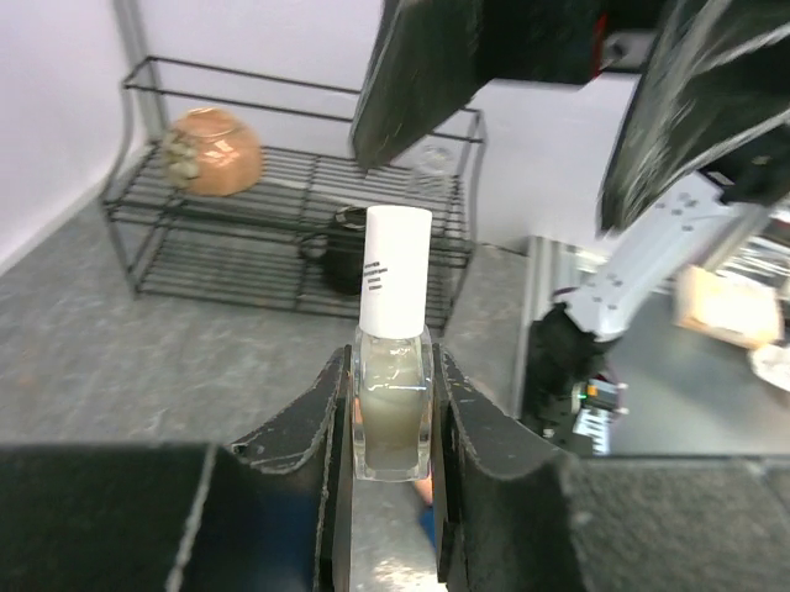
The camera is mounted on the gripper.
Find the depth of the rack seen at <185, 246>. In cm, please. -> Depth: 72.9 cm.
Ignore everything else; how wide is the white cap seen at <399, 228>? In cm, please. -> It's about 1.6 cm across.
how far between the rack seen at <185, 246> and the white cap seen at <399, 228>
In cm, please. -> Best guess: 70.3 cm.
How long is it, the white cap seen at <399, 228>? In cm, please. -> Looks like 3.1 cm.
